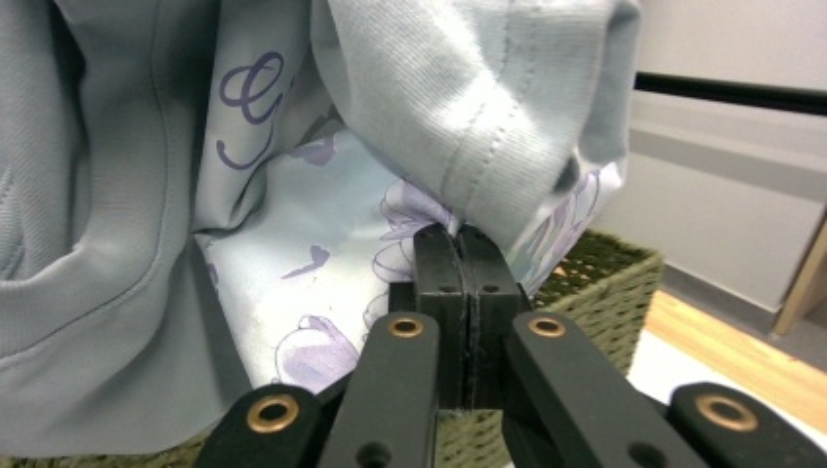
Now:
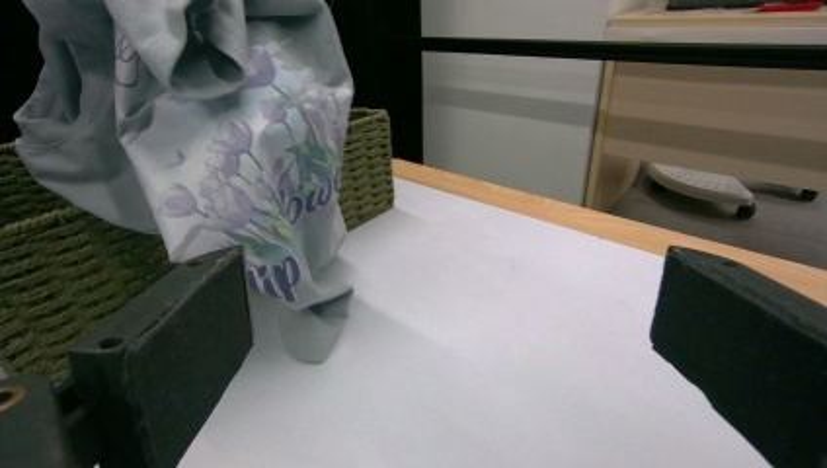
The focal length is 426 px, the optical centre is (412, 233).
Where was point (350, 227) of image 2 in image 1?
hidden
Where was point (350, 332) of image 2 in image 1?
out of view
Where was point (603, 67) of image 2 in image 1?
out of view
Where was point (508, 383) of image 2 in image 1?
out of view
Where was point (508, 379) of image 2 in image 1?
out of view
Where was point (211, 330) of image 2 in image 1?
on the gripper
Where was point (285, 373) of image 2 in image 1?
out of view
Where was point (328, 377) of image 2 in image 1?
out of view
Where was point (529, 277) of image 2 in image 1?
out of view
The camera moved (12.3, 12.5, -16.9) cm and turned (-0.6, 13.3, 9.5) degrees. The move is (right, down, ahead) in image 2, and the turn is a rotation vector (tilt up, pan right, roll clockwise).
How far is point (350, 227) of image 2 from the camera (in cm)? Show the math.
Match in image 1: hidden, so can't triangulate
Depth ≈ 47.8 cm
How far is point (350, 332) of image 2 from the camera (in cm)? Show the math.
Match in image 1: out of view, so can't triangulate
Depth ≈ 33.8 cm
